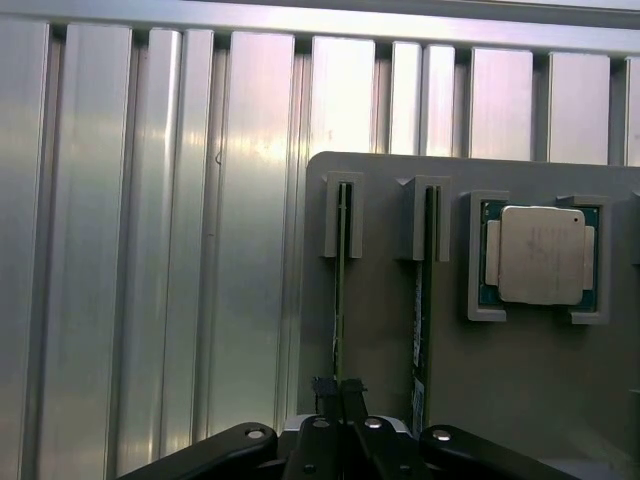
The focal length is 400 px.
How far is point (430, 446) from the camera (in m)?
0.097
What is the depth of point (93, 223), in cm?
18.8
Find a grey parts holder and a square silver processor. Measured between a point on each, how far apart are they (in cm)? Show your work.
Grey parts holder: at (550, 375), depth: about 18.3 cm
Square silver processor: at (538, 259), depth: about 17.1 cm
Gap across the image: about 5.7 cm
Depth gap = 18.3 - 17.1 = 1.2 cm
Total distance = sqrt(gap across the image^2 + depth gap^2) = sqrt(5.7^2 + 1.2^2) = 5.8 cm
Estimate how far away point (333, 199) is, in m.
0.165
